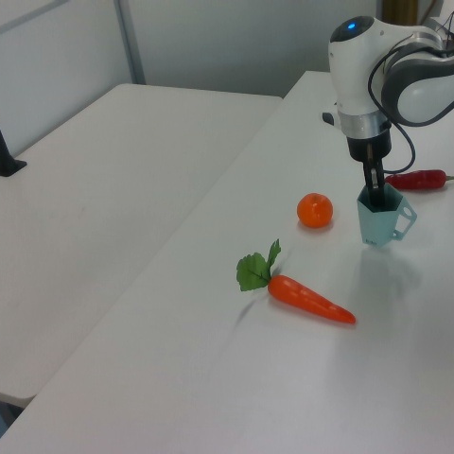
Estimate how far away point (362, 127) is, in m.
0.941
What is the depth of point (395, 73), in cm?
80.9
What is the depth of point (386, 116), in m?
0.944
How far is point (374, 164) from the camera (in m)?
0.996
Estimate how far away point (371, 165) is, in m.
0.997
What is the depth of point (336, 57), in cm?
87.9
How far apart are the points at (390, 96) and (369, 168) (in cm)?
19.8
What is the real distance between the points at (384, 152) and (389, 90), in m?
0.183
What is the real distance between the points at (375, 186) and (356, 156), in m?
0.063
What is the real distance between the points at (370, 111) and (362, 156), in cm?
9.3
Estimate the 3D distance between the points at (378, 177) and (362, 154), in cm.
5.6
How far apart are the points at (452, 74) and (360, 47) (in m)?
0.146
